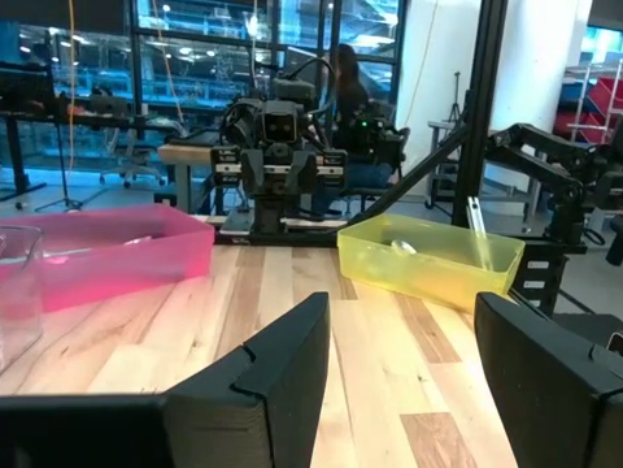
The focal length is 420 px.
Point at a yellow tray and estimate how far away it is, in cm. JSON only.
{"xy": [456, 274], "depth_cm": 55.2}
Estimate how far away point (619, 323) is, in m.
2.482
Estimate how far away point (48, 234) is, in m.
0.601
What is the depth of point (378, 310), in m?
0.546
